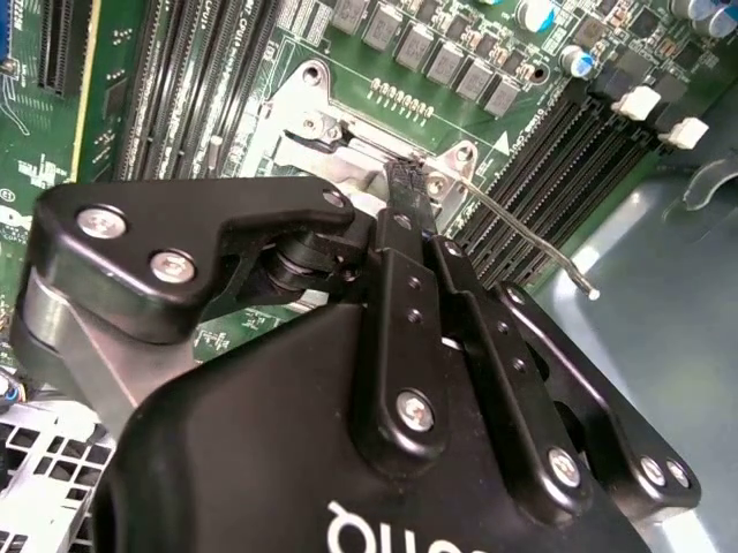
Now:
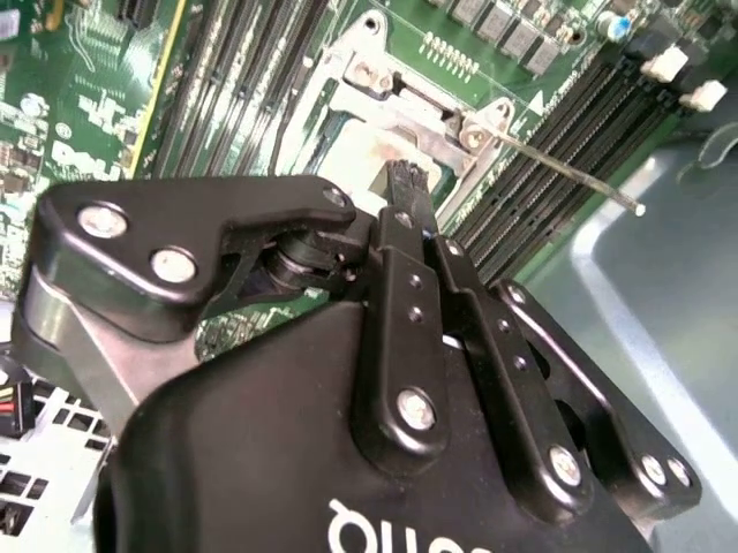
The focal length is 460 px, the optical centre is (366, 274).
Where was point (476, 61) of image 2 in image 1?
[430, 105]
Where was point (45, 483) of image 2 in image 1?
[24, 538]
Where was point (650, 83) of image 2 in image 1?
[622, 122]
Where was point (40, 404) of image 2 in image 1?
[22, 455]
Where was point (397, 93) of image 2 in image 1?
[346, 144]
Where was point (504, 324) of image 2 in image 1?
on the gripper
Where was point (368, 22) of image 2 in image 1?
[308, 71]
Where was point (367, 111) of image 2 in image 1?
[315, 164]
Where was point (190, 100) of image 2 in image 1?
[132, 160]
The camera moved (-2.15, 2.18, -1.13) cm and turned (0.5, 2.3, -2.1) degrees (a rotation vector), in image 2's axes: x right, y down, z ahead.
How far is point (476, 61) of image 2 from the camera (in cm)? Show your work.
Match in image 1: (430, 105)
Lens distortion: small
Without the rotation = (430, 105) rotated by (-0.5, -2.3, 2.1) degrees = (417, 112)
Parallax in x = 417 − 476 = -59 px
Pixels from centre = 417 − 366 = 51 px
Depth = (focal length × move right − pixels from centre × move ahead) / parallax = (460 × (-2.15) − 51 × (-1.13)) / (-59) = (-989 − (-57.63)) / (-59) = -931.37 / (-59) = 15.8 cm
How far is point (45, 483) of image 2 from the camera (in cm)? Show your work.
Match in image 1: (24, 538)
Lens distortion: small
Without the rotation = (24, 538) rotated by (-0.5, -2.3, 2.1) degrees = (-17, 538)
Parallax in x = -17 − 45 = -62 px
Pixels from centre = -17 − 366 = -383 px
Depth = (focal length × move right − pixels from centre × move ahead) / parallax = (460 × (-2.15) − (-383) × (-1.13)) / (-62) = (-989 − 432.79) / (-62) = -1421.79 / (-62) = 22.9 cm
